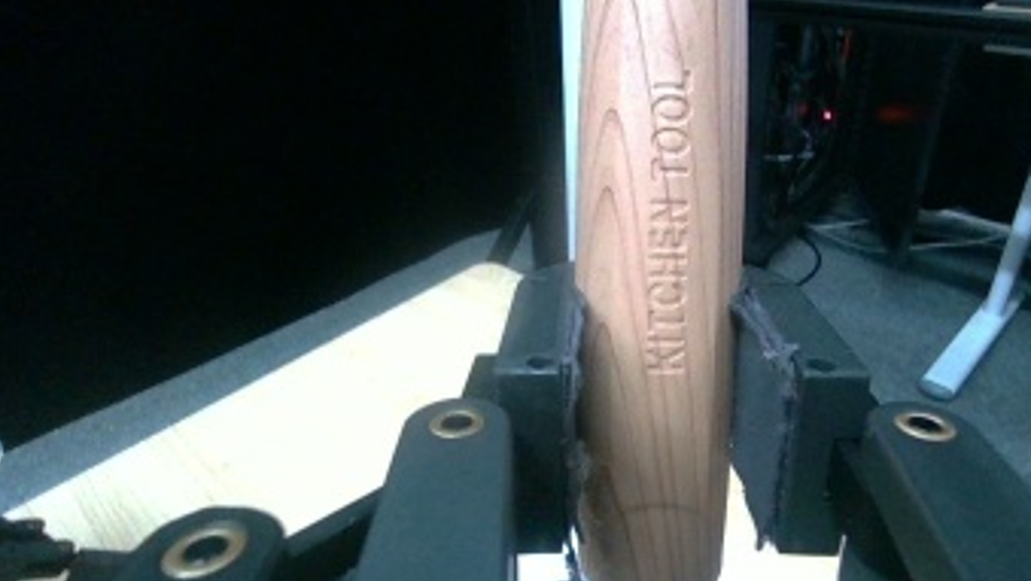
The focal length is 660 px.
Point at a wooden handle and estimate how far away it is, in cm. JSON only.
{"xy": [664, 34], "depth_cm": 8.4}
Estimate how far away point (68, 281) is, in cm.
107.7
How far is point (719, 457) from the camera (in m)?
0.096
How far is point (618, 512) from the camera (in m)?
0.095
